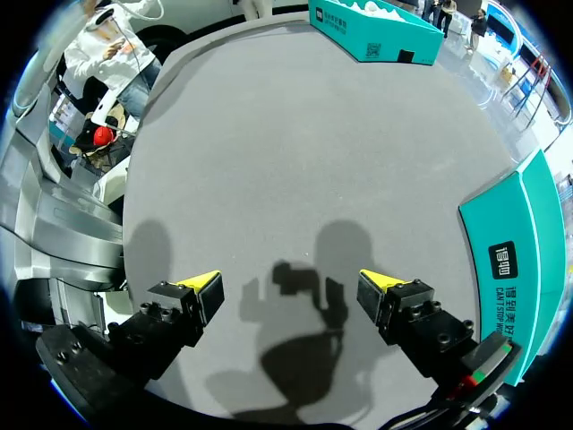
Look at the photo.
Prompt: pixel (191,67) or pixel (213,164) nearer to camera
Response: pixel (213,164)

Prompt: Which is farther from the spot the photo was taken from, pixel (316,247) or pixel (207,282)?
Response: pixel (316,247)

Prompt: Give me the depth of pixel (205,69).
Response: 0.412 meters

Prompt: quick q: pixel (256,349) under 0.4 meters from the cam?
Response: yes

